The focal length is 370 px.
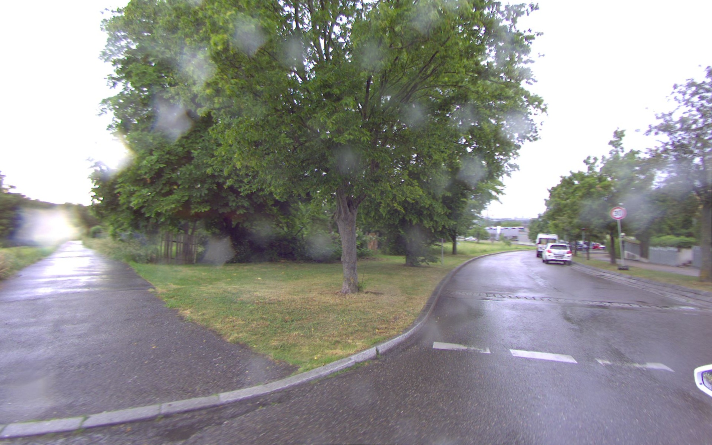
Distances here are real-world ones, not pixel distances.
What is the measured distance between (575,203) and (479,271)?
9.49 metres

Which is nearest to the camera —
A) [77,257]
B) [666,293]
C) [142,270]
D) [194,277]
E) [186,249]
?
[194,277]

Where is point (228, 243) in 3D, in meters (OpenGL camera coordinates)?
(-5.43, -0.72, -15.27)

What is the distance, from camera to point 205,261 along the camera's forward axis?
12670 millimetres

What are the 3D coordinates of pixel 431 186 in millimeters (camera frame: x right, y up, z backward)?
(2457, 1251, -12403)

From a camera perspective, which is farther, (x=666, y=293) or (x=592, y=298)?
(x=666, y=293)

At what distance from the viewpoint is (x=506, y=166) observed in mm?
15043

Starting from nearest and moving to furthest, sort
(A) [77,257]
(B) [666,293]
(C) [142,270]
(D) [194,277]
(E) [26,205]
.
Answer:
(D) [194,277]
(C) [142,270]
(B) [666,293]
(A) [77,257]
(E) [26,205]

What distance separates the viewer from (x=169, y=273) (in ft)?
28.3

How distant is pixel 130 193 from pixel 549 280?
1418cm

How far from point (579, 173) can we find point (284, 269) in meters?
19.3

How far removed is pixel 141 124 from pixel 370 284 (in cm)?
1009

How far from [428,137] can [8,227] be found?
193ft

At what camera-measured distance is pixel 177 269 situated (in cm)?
1008

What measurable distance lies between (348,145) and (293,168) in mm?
1011

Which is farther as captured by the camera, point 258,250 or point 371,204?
point 258,250

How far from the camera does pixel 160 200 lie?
1203 centimetres

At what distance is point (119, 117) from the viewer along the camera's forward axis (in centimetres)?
1502

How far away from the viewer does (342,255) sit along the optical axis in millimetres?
8335

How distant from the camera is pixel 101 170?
1318 cm

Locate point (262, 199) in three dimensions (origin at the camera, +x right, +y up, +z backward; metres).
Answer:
(-4.11, 1.06, -15.56)

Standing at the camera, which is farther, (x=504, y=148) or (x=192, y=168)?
(x=504, y=148)

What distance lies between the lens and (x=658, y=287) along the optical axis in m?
11.4
